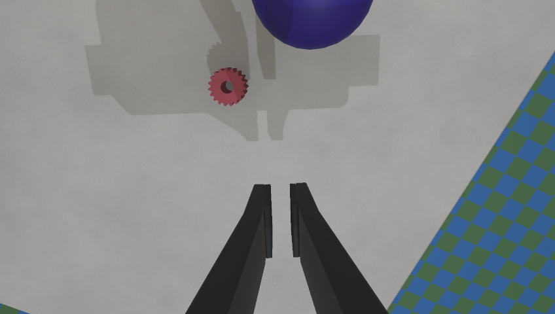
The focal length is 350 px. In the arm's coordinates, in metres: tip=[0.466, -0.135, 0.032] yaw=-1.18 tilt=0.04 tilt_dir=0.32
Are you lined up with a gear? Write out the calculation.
Gear: pixel (222, 89)
Where the gripper would land: (278, 155)
Error right in the image: about -0.029 m
Error up in the image: about 0.041 m
Image right, in the arm's axes = (cos(yaw), sin(yaw)) = (cos(-1.18), sin(-1.18)) = (0.381, -0.925)
Image up, in the arm's axes = (-sin(yaw), cos(yaw)) = (0.925, 0.381)
Move = error right * image right + error up * image up = -0.029 * (0.381, -0.925) + 0.041 * (0.925, 0.381) = (0.027, 0.042) m
Goal = tip + move = (0.466, -0.135) + (0.027, 0.042) = (0.493, -0.093) m
Length of the move = sqrt(0.027^2 + 0.042^2) = 0.050 m
Lined up (within 0.02 m)? 0.050 >= 0.02, so no
